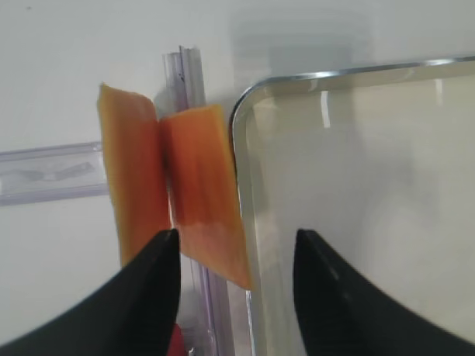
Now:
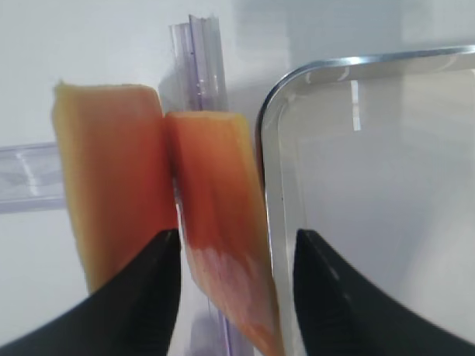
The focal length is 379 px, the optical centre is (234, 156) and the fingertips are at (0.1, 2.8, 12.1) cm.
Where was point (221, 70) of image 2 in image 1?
[202, 87]
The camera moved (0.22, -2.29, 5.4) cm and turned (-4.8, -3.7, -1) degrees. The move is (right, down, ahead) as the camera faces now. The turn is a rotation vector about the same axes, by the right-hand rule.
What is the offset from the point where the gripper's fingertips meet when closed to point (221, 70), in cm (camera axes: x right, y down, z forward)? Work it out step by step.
In image 1: (202, 87)
Lens distortion: small, but there's too little parallax to triangulate reliably
Depth ≈ 18.1 cm
Right of the camera = (x − centre x) × depth / focal length = (221 − 234) × 18.1 / 379 = -0.6 cm
Down from the camera = (y − centre y) × depth / focal length = (70 − 156) × 18.1 / 379 = -4.1 cm
From the fingertips = (right, down, depth) − fingertips = (-0.6, -4.1, 18.1) − (0.1, 2.8, 12.1) = (-0.7, -6.9, 6.0) cm
Between the fingers? no
